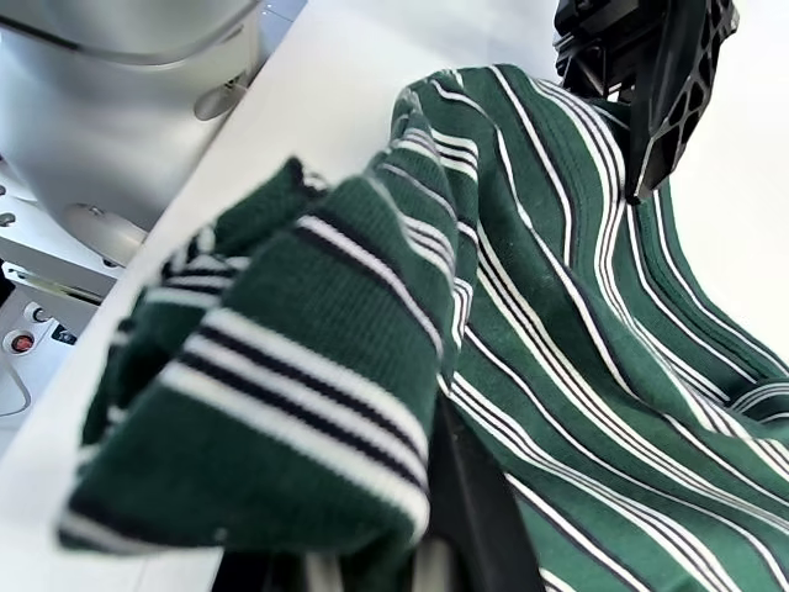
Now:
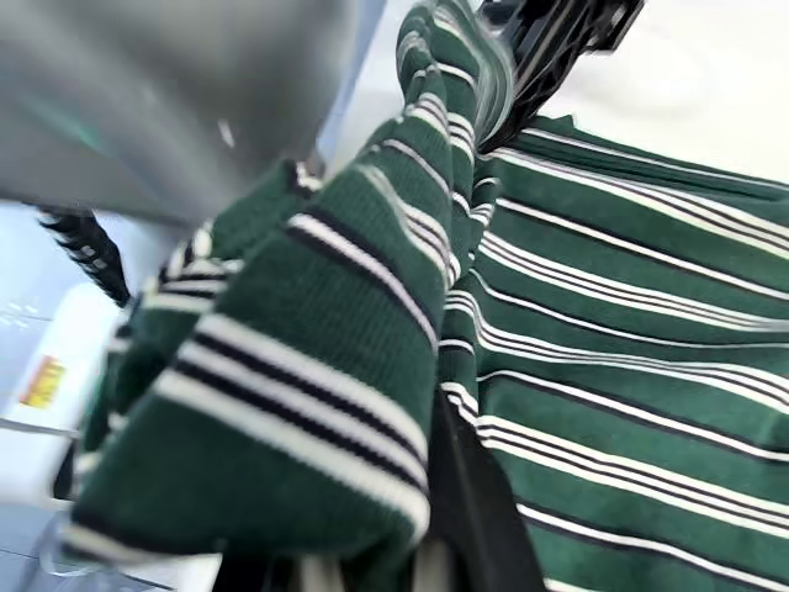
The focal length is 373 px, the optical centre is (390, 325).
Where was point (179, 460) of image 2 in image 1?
on the gripper
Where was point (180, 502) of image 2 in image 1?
on the gripper
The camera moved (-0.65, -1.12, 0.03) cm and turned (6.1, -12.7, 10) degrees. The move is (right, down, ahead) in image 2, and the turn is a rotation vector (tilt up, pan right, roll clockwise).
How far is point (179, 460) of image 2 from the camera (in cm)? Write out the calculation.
In image 1: it moves with the camera, so can't triangulate
Depth by eye ≈ 5.7 cm
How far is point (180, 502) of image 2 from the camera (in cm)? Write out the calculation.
In image 1: it moves with the camera, so can't triangulate
Depth by eye ≈ 5.5 cm
